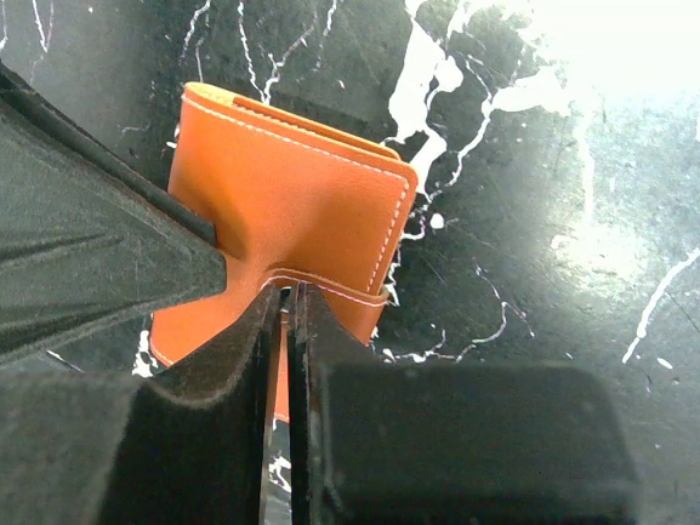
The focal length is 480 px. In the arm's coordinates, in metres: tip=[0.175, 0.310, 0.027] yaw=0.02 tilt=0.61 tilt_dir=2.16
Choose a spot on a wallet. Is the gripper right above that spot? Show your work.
Wallet: pixel (307, 203)
Where the gripper would land: (286, 292)
Error right in the picture ≈ 0.006 m
Error up in the picture ≈ 0.029 m
Picture right, in the arm's axes = (cos(yaw), sin(yaw)) = (cos(0.02), sin(0.02)) = (1.000, 0.020)
Picture up, in the arm's axes = (-sin(yaw), cos(yaw)) = (-0.020, 1.000)
Move = error right · picture right + error up · picture up = 0.006 · (1.000, 0.020) + 0.029 · (-0.020, 1.000) = (0.005, 0.029) m
Goal = tip + move = (0.175, 0.310) + (0.005, 0.029) = (0.180, 0.339) m
Distance to move = √(0.005² + 0.029²) = 0.029 m
Lined up (within 0.02 m)? 0.029 ≥ 0.02, so no
